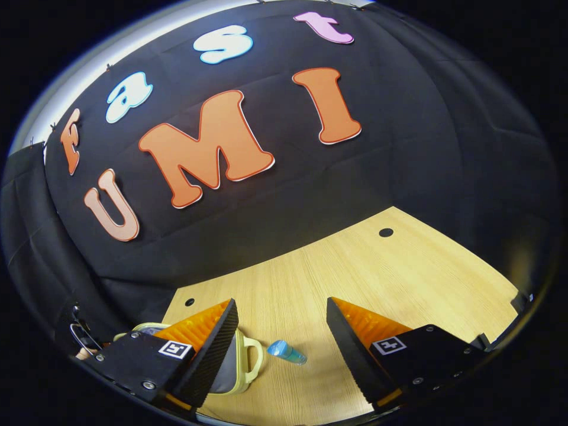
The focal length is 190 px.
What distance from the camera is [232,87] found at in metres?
0.40

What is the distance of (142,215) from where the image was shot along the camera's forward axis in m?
0.49

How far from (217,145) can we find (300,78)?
1.090 feet

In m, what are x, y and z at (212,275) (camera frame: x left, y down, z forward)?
(0.275, 0.274, 0.661)

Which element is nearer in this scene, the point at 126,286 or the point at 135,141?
the point at 135,141

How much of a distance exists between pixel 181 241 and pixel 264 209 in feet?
1.02

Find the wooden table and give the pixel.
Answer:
(347, 278)

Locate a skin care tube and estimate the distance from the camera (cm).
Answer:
[286,351], 25.8 cm

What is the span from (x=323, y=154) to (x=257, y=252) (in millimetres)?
427

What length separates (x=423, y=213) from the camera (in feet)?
2.25

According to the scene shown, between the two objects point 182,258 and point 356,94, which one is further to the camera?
point 182,258

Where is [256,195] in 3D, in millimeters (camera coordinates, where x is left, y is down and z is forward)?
(80, -58, 549)

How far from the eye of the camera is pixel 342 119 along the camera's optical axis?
488 millimetres

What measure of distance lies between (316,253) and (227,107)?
0.58 m

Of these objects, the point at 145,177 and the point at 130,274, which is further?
the point at 130,274

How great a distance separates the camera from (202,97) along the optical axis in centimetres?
39.5

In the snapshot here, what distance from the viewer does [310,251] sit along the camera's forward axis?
64.9 centimetres

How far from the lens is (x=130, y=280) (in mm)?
561

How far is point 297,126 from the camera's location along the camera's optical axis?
479 mm
